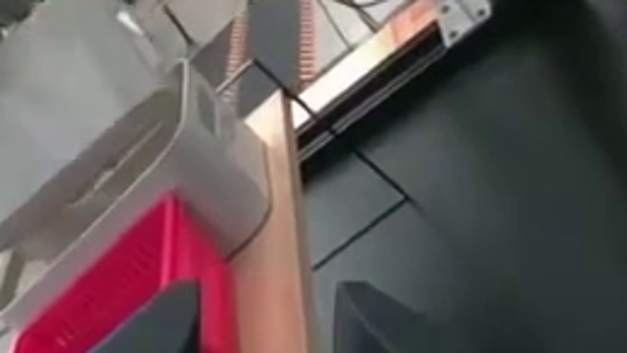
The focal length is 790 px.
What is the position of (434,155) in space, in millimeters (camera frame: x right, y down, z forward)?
(97, -17, 677)

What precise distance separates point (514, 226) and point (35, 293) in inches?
12.67

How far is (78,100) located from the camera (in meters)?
0.443

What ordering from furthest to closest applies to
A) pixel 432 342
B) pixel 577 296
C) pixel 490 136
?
1. pixel 490 136
2. pixel 577 296
3. pixel 432 342

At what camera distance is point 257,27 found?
12.382 feet

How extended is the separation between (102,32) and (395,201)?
1.010 ft

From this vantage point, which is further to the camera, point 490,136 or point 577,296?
point 490,136

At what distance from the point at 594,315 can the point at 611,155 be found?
119 millimetres

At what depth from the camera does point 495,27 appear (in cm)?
73.2

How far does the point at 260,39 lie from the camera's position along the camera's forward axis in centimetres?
370.7

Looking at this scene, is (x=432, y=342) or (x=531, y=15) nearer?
(x=432, y=342)

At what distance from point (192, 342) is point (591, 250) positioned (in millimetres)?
448

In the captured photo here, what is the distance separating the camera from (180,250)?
1.376ft

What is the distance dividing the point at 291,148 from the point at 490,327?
6.85 inches

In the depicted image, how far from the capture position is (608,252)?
0.486m

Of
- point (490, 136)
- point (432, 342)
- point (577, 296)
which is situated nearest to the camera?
point (432, 342)

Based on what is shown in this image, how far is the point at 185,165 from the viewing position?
17.86 inches

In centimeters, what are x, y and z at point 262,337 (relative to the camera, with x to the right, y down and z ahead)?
(-2.8, 8.5, 41.2)

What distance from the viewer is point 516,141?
2.002 feet

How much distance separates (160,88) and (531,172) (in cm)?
27.1

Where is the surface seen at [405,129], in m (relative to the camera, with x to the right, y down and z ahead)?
(0.080, -0.043, 0.734)

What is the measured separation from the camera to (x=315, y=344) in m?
0.394
